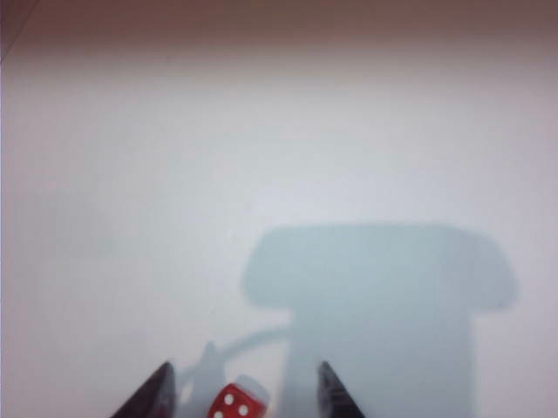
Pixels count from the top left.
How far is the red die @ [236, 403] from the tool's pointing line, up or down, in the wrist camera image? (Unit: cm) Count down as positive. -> 2.3
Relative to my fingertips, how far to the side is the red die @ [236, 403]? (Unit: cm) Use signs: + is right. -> -0.4
